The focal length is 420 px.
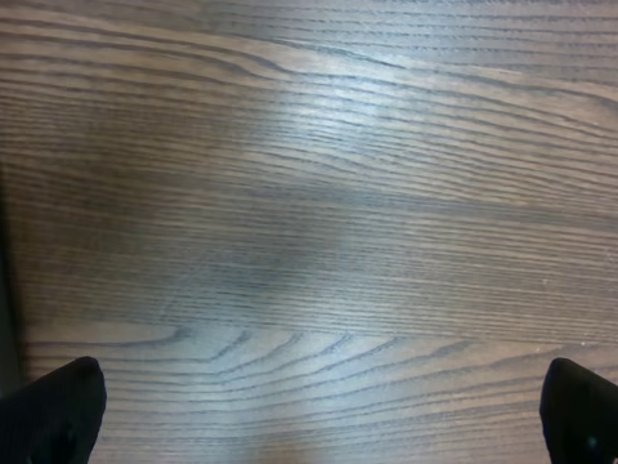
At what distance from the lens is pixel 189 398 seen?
0.27 meters

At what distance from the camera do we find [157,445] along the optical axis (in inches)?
10.91

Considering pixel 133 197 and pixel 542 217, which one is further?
pixel 542 217

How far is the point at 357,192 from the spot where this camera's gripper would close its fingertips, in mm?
156

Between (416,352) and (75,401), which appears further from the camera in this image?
(416,352)

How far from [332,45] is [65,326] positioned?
0.22m

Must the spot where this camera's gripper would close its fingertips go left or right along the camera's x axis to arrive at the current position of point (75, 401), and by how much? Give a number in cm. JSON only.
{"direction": "left", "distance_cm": 4.8}

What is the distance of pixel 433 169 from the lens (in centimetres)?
23.8

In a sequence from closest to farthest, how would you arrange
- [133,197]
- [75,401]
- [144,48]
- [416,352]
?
[75,401] < [144,48] < [133,197] < [416,352]

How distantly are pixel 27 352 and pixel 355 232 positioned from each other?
0.21 metres

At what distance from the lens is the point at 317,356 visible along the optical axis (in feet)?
0.88

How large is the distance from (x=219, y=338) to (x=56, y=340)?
0.10m

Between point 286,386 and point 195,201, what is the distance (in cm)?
13.2

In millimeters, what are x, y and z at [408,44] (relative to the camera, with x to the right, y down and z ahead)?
(52, -98, 217)

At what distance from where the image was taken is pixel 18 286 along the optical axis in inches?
9.42

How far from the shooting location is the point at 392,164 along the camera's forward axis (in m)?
0.23

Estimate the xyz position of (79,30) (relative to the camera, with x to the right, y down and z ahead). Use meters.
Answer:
(-0.112, -0.098, 0.204)

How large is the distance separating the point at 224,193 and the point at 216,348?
0.10 meters

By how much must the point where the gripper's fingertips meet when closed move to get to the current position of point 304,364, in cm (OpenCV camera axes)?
(-0.4, 5.1, 17.3)

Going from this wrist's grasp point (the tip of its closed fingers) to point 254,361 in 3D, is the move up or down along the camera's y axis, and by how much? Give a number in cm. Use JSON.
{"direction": "down", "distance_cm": 4.8}

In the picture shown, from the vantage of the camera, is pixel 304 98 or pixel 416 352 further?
pixel 416 352

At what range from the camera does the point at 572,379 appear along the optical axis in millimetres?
80

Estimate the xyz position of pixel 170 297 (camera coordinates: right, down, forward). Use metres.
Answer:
(-0.082, 0.038, 0.248)

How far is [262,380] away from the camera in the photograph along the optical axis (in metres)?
0.27

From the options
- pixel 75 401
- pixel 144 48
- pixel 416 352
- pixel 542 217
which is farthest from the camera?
pixel 416 352

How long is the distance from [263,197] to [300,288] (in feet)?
0.20

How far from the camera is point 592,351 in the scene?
0.930ft
